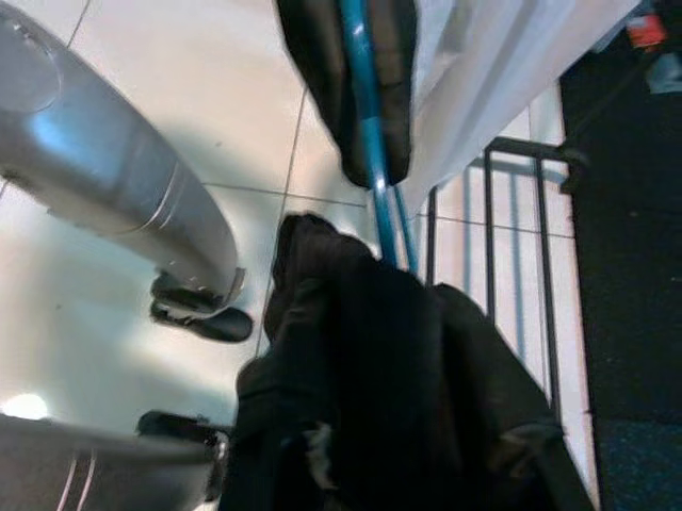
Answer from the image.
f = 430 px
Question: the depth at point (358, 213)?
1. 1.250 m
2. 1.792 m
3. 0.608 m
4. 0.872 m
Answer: 4

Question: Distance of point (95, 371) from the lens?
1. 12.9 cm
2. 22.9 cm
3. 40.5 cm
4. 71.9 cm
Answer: 4

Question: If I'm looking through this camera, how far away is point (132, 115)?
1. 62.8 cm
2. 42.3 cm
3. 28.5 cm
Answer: 3

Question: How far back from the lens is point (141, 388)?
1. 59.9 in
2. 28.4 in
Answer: 2

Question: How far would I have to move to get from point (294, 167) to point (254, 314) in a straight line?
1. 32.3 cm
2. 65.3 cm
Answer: 1

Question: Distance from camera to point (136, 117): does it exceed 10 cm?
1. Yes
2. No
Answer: 1

